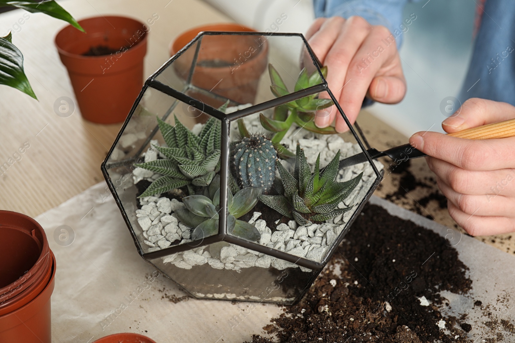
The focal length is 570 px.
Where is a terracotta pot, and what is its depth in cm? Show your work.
Pixel: (107, 70)
Edges: (102, 17), (107, 123)
Size in the image = sqrt((107 - 102)**2 + (123 - 17)**2) = 106 px
Physical size ~ 10.6 cm
Depth = focal length * physical size / size in the image = 570 * 10.6 / 106 = 57.0 cm
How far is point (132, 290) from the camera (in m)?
0.435
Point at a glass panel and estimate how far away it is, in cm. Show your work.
Pixel: (303, 188)
Edges: (289, 103), (306, 258)
Size in the image = sqrt((306 - 289)**2 + (258 - 103)**2) = 156 px
Physical size ~ 10.6 cm
Depth = focal length * physical size / size in the image = 570 * 10.6 / 156 = 38.7 cm
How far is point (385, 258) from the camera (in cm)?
45.1
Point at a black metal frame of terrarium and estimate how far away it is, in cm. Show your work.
Pixel: (225, 161)
Edges: (165, 64), (313, 278)
Size in the image = sqrt((313 - 165)**2 + (278 - 64)**2) = 260 px
Physical size ~ 16.2 cm
Depth = focal length * physical size / size in the image = 570 * 16.2 / 260 = 35.5 cm
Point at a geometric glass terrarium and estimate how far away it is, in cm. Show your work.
Pixel: (238, 169)
Edges: (225, 34), (250, 299)
Size in the image = sqrt((250 - 225)**2 + (299 - 34)**2) = 266 px
Physical size ~ 18.4 cm
Depth = focal length * physical size / size in the image = 570 * 18.4 / 266 = 39.4 cm
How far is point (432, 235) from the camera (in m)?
0.471
